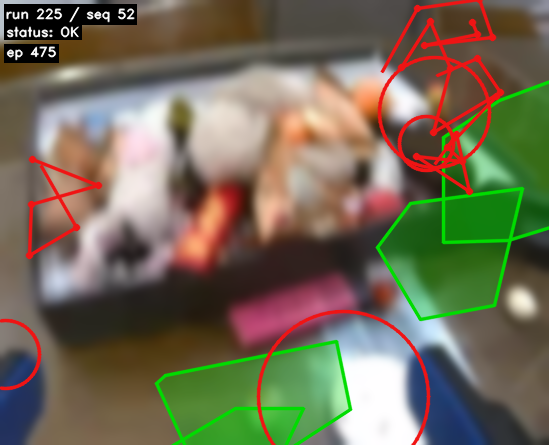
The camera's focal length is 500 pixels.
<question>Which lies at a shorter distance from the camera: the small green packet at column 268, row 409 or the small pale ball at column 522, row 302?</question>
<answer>The small green packet.</answer>
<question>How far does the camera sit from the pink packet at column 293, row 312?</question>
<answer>25.7 centimeters.</answer>
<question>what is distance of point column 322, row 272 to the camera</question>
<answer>27.2 centimeters.</answer>
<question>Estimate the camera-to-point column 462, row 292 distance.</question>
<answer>28.9 centimeters.</answer>
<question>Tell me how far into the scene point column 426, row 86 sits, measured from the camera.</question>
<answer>39.8 centimeters.</answer>
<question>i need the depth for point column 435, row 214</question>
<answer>27.9 centimeters.</answer>
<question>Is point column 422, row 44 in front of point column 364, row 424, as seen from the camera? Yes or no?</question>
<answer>No.</answer>
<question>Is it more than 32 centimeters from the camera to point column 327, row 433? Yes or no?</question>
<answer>No.</answer>
